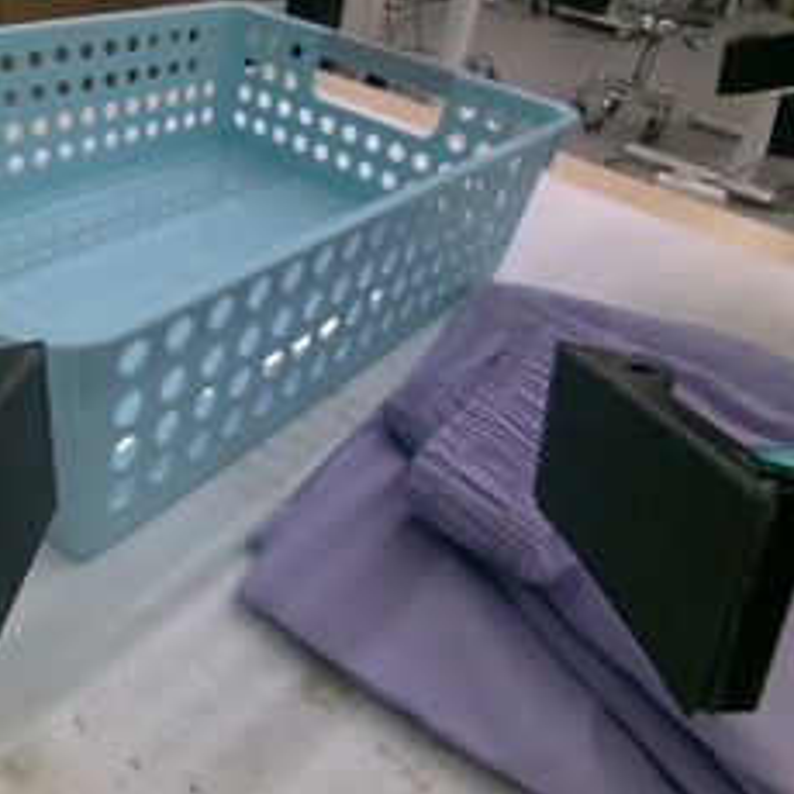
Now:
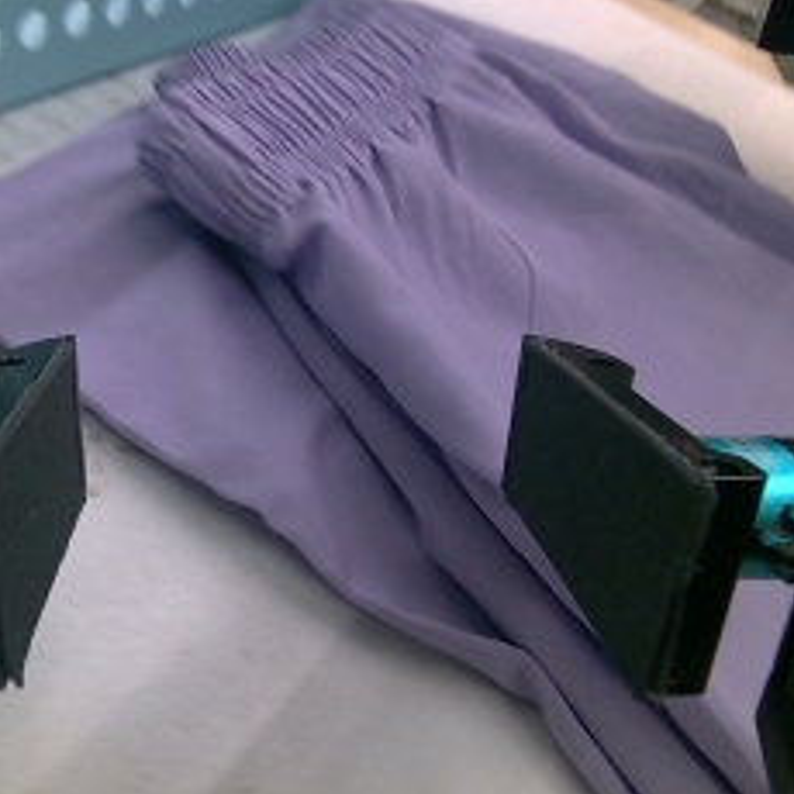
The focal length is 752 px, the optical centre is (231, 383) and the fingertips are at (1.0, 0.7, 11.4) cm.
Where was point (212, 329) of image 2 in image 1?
[484, 636]
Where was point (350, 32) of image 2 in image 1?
[529, 351]
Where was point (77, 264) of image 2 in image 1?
[366, 582]
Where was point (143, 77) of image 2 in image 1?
[357, 390]
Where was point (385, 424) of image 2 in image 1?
[655, 725]
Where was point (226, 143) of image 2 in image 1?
[481, 489]
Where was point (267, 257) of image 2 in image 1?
[525, 577]
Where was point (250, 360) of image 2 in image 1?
[522, 664]
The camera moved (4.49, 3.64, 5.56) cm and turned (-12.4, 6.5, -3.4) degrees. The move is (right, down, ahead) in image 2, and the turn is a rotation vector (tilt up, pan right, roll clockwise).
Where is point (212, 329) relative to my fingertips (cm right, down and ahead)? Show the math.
Same point in image 1: (484, 636)
Lens distortion: small
With the camera's turn undone = (484, 636) rotated by (12.4, -6.5, 3.4) degrees = (373, 471)
Disparity in x = 373 - 212 = 161 px
Pixels from centre = 373 - 231 = 142 px
Depth = (focal length * move right - pixels from centre * move ahead) / disparity = (752 * 4.49 - 142 * 5.56) / 161 = (3376.48 - 789.52) / 161 = 2586.96 / 161 = 16.1 cm
Right of the camera = (x - centre x) * depth / focal length = (212 - 231) * 16.1 / 752 = -0.4 cm
Down from the camera = (y - centre y) * depth / focal length = (329 - 383) * 16.1 / 752 = -1.2 cm
From the fingertips = (right, down, depth) - fingertips = (-0.4, -1.2, 16.1) - (1.0, 0.7, 11.4) = (-1.4, -1.9, 4.7) cm
Between the fingers? no
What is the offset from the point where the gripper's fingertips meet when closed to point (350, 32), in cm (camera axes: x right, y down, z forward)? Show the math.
Same point in image 1: (529, 351)
Lens distortion: small
With the camera's turn undone = (529, 351) rotated by (12.4, -6.5, 3.4) degrees = (447, 204)
Disparity in y = 204 - 32 = 172 px
Pixels from centre = 204 - 383 = -179 px
Depth = (focal length * move down - pixels from centre * move ahead) / disparity = (752 * 3.64 - (-179) * 5.56) / 172 = (2737.28 - (-995.24)) / 172 = 3732.52 / 172 = 21.7 cm
Right of the camera = (x - centre x) * depth / focal length = (350 - 231) * 21.7 / 752 = 3.4 cm
Down from the camera = (y - centre y) * depth / focal length = (32 - 383) * 21.7 / 752 = -10.1 cm
From the fingertips = (right, down, depth) - fingertips = (3.4, -10.1, 21.7) - (1.0, 0.7, 11.4) = (2.4, -10.8, 10.3) cm
Between the fingers? no
